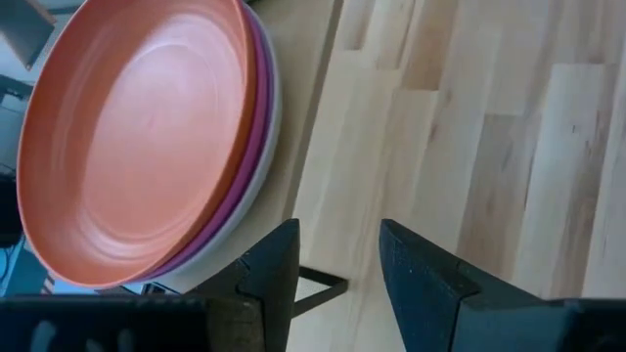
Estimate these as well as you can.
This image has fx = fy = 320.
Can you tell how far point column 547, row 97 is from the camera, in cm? Looks like 26.7 cm.
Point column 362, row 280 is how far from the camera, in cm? Close to 30.1 cm.
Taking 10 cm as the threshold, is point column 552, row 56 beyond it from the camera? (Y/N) Y
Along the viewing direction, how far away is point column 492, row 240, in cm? Its depth is about 26.2 cm.
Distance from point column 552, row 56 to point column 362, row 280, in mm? About 261 mm apart.
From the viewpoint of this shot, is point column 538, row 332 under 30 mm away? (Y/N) N
